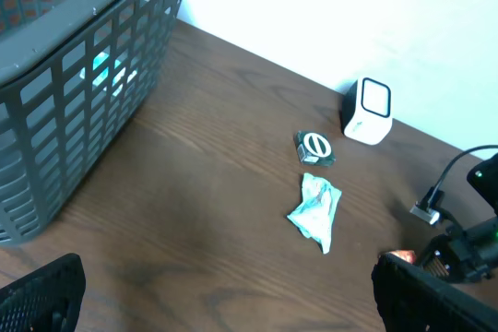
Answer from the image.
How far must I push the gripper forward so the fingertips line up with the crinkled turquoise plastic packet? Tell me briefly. Approx. 0.30 m.
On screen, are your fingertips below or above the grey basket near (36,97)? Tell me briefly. The fingertips appear below the grey basket near (36,97) in the picture.
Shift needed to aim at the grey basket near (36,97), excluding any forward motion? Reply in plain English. 0.11 m left and 0.03 m up to line up with the grey basket near (36,97).
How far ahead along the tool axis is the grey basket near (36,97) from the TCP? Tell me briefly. 0.11 m ahead.
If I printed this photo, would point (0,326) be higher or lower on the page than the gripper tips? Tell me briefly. In the photo, point (0,326) appears lower than the gripper tips.
